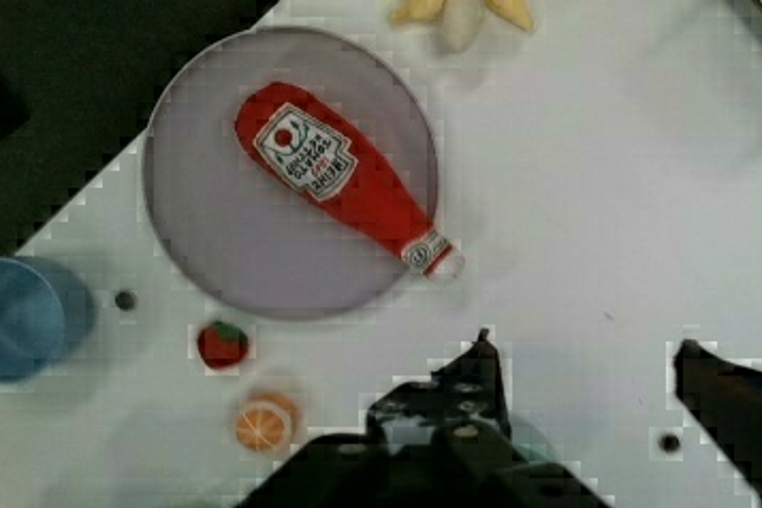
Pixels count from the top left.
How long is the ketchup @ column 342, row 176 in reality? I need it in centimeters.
22.1 centimeters.
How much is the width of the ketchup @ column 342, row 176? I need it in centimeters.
6.2 centimeters.
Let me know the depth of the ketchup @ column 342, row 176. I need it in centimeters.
52.3 centimeters.
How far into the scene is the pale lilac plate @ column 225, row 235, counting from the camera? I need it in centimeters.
57.0 centimeters.
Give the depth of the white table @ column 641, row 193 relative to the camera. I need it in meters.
0.582 meters.
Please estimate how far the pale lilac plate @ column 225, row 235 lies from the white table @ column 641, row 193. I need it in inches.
14.4 inches.
